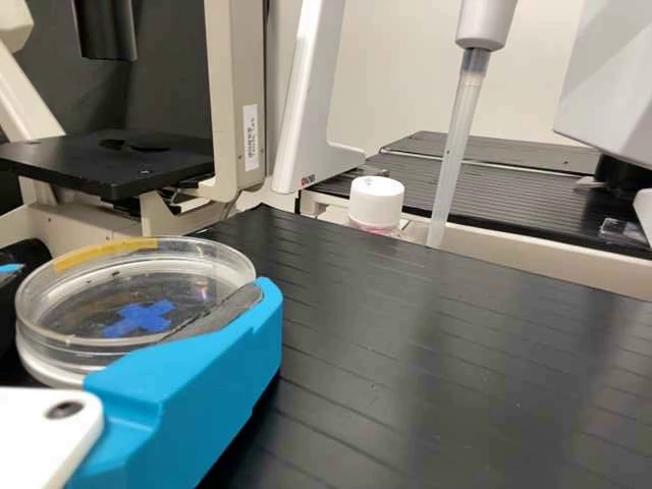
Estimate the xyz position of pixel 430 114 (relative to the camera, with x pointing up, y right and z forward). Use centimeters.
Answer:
(31.0, 25.1, 110.6)

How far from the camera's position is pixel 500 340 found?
0.211m

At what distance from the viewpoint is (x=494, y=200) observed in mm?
432

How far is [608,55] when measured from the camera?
16.47 inches

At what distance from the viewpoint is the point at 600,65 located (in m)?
0.432

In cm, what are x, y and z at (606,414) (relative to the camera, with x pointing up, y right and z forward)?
(-6.3, 10.4, 17.0)

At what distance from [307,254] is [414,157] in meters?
0.353

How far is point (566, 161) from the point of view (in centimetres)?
59.8

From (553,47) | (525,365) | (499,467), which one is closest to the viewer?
(499,467)

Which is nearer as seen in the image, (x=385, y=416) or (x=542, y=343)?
(x=385, y=416)

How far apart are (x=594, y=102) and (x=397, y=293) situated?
0.328 m

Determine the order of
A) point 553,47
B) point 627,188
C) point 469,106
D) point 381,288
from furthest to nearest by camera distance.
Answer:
point 553,47, point 627,188, point 469,106, point 381,288

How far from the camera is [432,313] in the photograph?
0.759 ft

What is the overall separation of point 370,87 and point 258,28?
852 mm

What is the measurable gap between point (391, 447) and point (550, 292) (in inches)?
5.99

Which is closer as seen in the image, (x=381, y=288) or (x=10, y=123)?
(x=381, y=288)

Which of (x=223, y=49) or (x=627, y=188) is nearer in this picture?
(x=223, y=49)

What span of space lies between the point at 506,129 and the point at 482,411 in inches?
40.60

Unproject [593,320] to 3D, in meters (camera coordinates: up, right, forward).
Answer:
(-0.038, 0.134, 0.232)

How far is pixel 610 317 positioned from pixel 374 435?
153mm

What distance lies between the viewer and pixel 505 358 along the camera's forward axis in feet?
0.652

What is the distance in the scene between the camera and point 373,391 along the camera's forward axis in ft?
0.578

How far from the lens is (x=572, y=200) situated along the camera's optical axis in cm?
44.2
